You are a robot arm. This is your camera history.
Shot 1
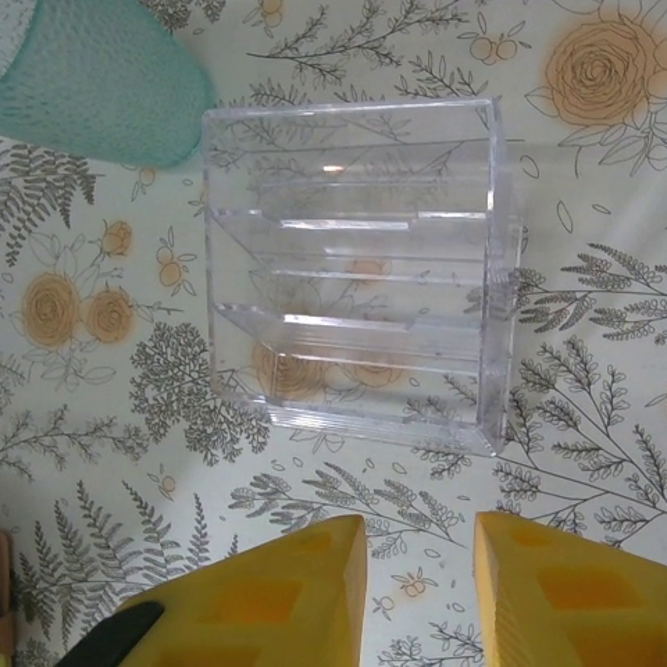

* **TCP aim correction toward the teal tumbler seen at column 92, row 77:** 0.11 m left, then 0.07 m up.
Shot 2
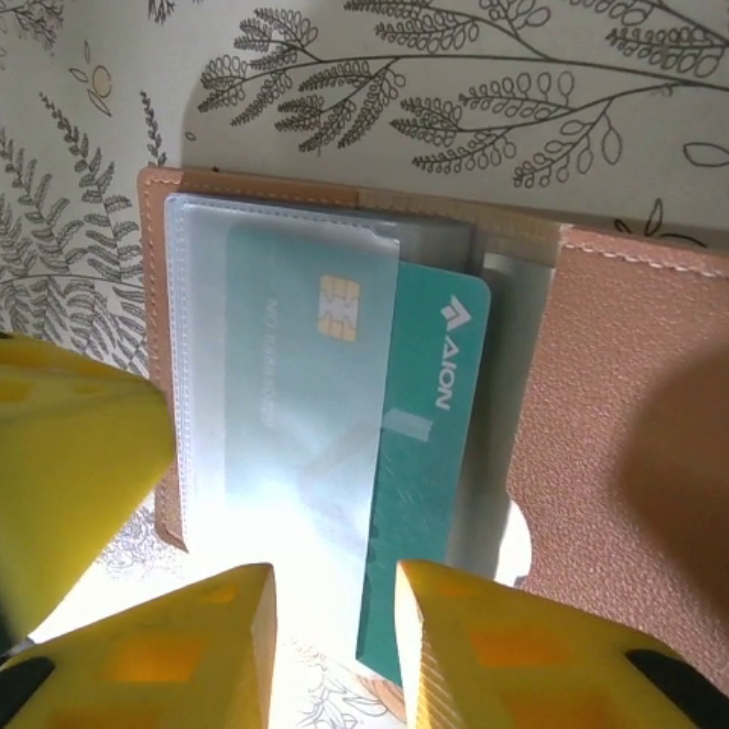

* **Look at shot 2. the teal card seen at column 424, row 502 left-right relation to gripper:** Right.
